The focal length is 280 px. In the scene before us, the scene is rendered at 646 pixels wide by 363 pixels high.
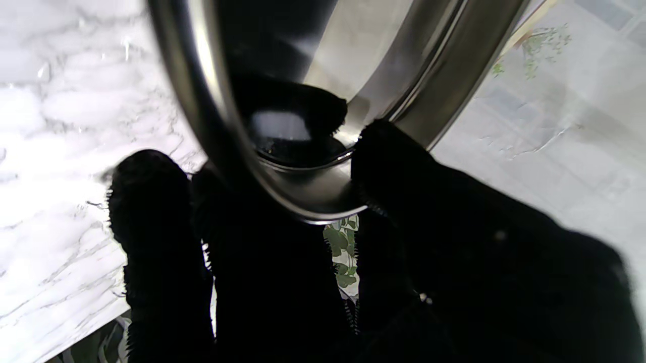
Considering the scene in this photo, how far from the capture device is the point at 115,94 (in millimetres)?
188

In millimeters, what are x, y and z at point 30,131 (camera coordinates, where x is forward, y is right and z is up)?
(161, -170, 31)

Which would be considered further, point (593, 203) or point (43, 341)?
point (593, 203)

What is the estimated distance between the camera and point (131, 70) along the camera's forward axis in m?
0.185

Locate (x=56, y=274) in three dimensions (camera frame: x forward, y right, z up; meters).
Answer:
(0.268, -0.257, -0.089)

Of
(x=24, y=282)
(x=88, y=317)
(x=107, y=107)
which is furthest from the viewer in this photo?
(x=88, y=317)

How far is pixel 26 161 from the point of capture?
0.171 m

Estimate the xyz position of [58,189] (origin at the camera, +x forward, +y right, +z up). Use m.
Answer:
(0.204, -0.194, -0.004)

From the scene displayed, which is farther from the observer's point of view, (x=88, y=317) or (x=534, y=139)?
(x=534, y=139)

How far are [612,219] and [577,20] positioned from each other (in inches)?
14.63

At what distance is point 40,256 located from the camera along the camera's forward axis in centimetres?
23.5

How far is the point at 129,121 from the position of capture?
0.700 feet

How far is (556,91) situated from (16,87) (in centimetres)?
72.2

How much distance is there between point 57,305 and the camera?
30.6cm

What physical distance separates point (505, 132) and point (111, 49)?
63.3 centimetres

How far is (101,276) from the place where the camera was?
0.338 m

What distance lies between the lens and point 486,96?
555mm

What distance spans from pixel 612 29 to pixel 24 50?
0.791 m

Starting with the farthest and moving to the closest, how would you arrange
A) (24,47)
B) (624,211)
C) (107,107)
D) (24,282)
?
(624,211) > (24,282) > (107,107) > (24,47)

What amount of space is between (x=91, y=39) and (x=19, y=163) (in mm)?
91

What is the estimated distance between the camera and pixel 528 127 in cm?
53.2

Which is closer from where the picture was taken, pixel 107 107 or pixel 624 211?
pixel 107 107

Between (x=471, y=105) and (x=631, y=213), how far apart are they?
33.8 centimetres
